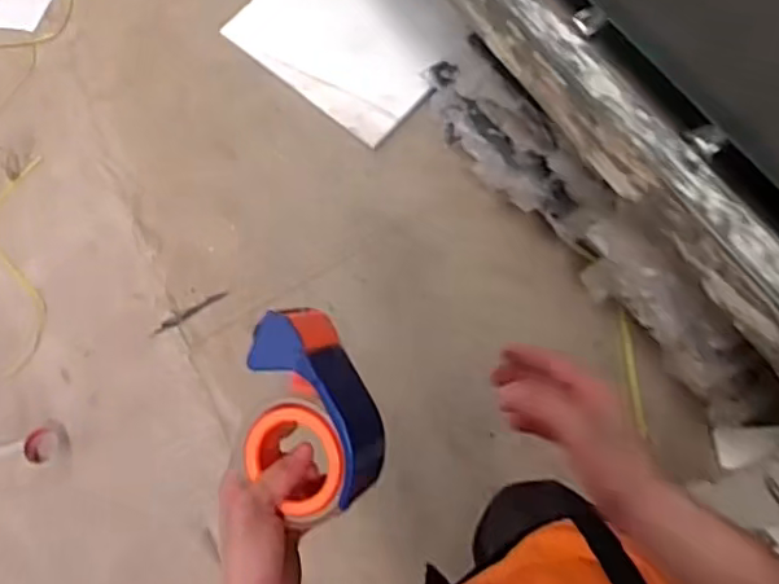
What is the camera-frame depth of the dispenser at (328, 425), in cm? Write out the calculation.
Edge pixels: (310, 308), (310, 527)
Actual span across the line of sight ~ 15.9 cm
Span in the image = 527 - 308 = 219 px
Focal length ~ 730 px
Distance = focal length * actual span / span in the image = 730 * 15.9 / 219 = 53.0 cm
